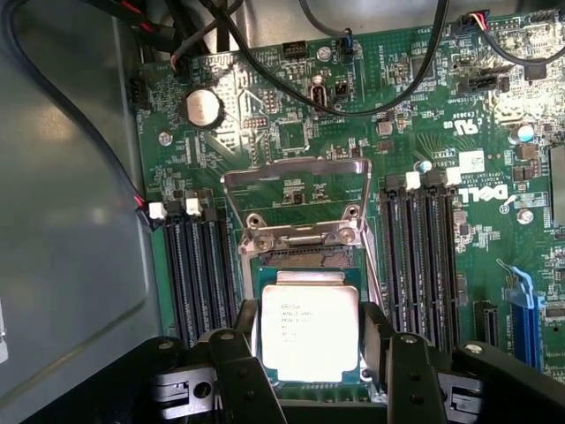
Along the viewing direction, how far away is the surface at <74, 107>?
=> 14.8 cm
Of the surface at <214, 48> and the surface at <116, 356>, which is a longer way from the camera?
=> the surface at <214, 48>
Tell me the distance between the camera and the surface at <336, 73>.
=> 19.1 cm
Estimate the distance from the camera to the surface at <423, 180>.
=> 18.0 cm
